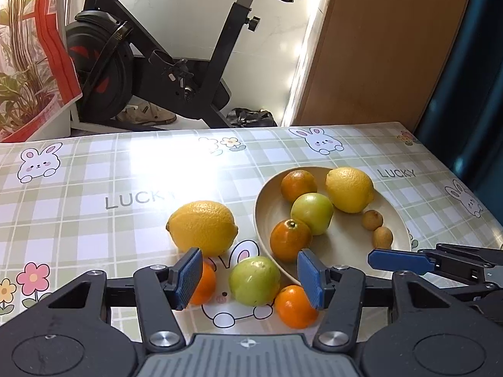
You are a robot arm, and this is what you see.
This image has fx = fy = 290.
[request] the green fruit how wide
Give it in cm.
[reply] around 4.3cm
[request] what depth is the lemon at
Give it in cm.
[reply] around 31.2cm
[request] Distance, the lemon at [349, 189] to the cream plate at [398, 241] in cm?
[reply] around 8.7cm
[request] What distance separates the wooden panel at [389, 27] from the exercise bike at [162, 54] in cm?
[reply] around 61.6cm
